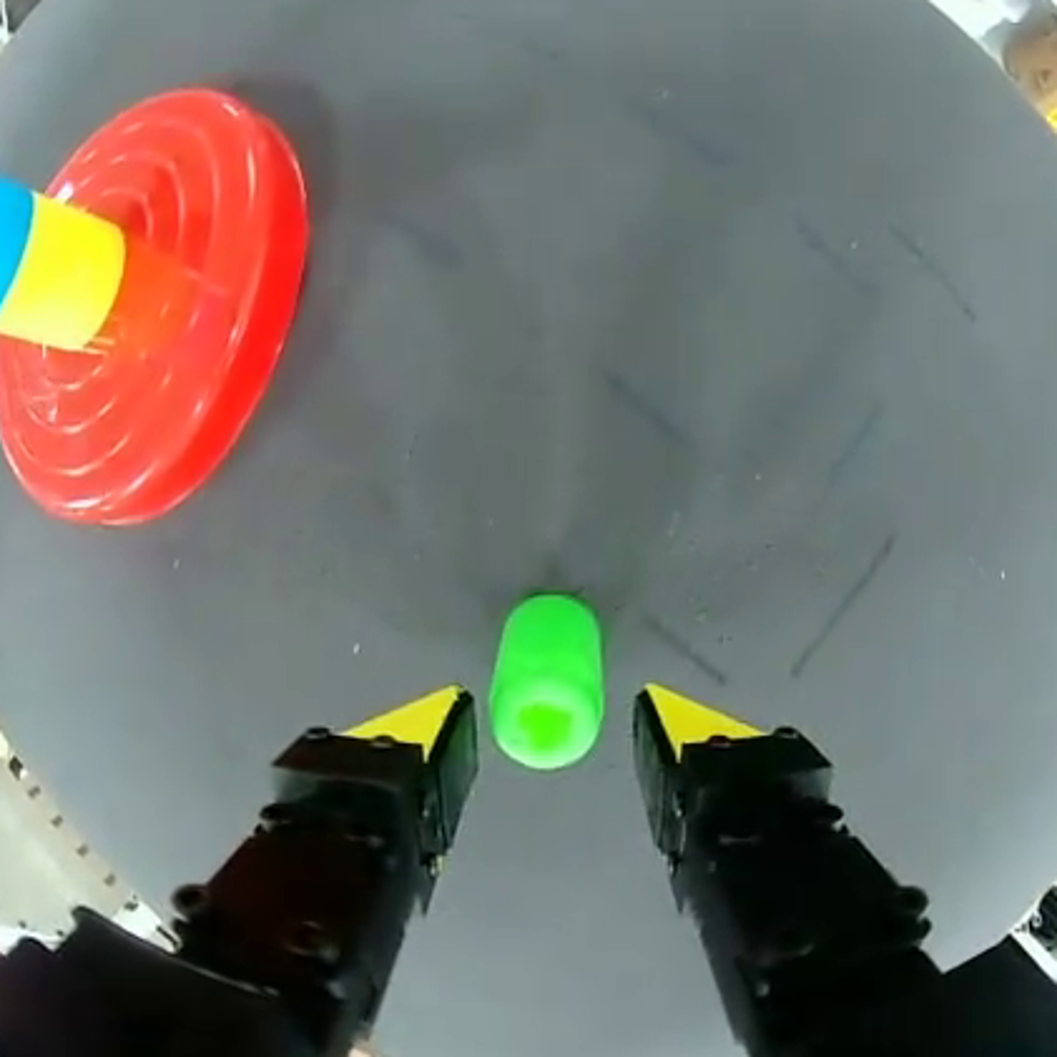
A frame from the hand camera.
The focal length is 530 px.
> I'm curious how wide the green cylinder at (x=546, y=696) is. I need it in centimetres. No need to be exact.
2 cm.
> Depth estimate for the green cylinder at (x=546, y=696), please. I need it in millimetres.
103 mm.
